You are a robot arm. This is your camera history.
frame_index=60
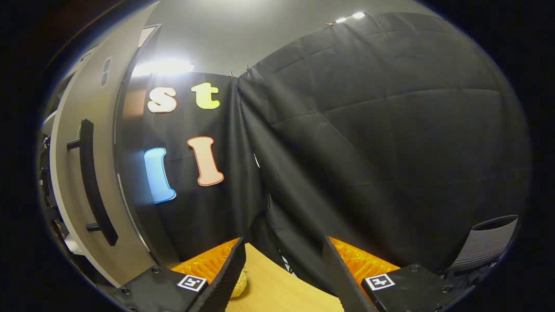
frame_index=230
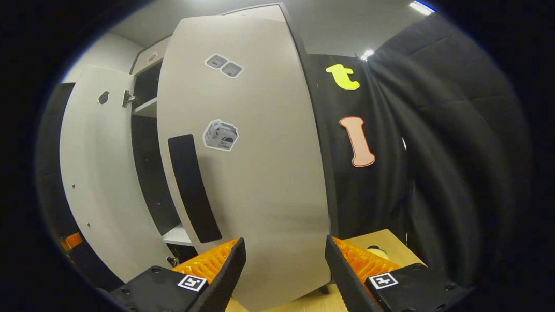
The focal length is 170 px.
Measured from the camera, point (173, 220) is 485 mm away.
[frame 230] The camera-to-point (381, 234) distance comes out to 635 mm.
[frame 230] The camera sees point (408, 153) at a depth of 739 mm.
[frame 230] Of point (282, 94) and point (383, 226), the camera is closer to point (282, 94).
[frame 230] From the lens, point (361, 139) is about 786 mm away.
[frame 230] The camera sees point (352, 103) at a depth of 849 mm.
